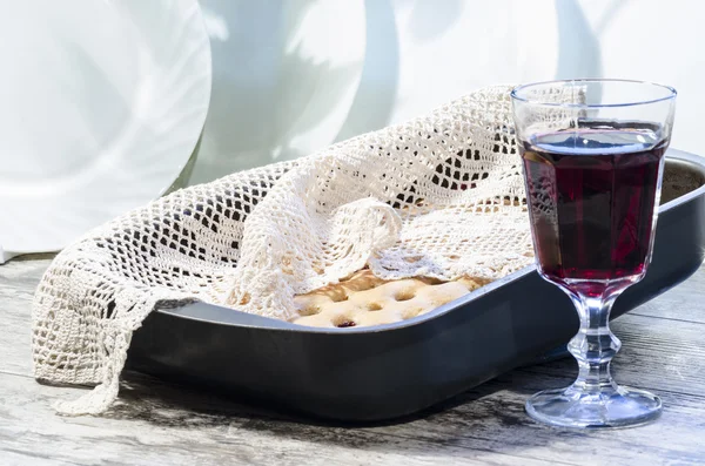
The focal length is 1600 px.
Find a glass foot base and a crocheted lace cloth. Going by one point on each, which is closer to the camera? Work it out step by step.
Glass foot base: at (593, 407), depth ≈ 77.2 cm
Crocheted lace cloth: at (290, 238), depth ≈ 88.5 cm
Comparison: 77.2 < 88.5
Closer: glass foot base
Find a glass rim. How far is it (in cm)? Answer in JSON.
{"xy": [592, 105], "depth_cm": 73.4}
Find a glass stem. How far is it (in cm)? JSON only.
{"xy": [593, 343], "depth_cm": 76.6}
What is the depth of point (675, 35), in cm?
120.3
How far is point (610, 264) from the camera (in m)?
0.74
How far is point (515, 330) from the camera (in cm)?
78.2
